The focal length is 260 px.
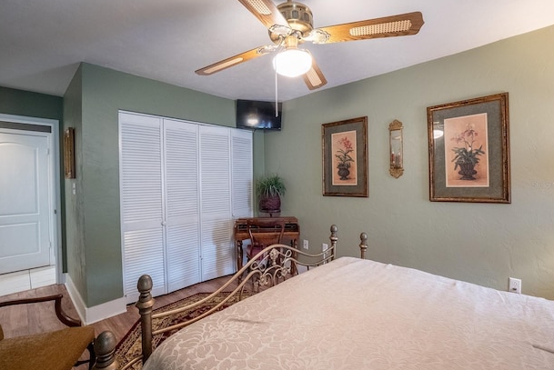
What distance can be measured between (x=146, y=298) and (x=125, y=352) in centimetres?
135

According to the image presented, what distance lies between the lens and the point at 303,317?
3.77 ft

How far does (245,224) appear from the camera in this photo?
326 centimetres

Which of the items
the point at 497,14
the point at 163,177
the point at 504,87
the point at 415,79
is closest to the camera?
the point at 497,14

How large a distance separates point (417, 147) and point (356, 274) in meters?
1.51

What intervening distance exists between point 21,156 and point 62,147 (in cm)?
96

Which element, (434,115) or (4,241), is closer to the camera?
(434,115)

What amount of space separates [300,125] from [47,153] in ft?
12.1

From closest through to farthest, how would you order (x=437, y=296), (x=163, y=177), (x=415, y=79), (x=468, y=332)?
(x=468, y=332) → (x=437, y=296) → (x=415, y=79) → (x=163, y=177)

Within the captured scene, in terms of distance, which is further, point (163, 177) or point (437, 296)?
point (163, 177)

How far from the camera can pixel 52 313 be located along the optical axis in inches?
102

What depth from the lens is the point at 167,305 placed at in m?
2.73

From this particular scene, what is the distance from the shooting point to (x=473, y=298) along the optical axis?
1.31 metres

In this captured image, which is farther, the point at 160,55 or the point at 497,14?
the point at 160,55

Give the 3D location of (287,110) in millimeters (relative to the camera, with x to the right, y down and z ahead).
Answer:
(147, -1019, 3559)

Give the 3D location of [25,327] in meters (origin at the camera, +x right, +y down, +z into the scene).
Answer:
(-2.24, 1.27, 2.32)

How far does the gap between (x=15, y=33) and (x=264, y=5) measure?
6.58 ft

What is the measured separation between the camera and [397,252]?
261 cm

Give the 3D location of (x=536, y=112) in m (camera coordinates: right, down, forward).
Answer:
(1.90, -0.53, 1.92)

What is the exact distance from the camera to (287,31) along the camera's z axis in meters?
1.33

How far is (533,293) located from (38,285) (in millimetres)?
5155

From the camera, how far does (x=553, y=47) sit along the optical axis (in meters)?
1.86

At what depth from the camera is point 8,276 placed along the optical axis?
11.7 ft
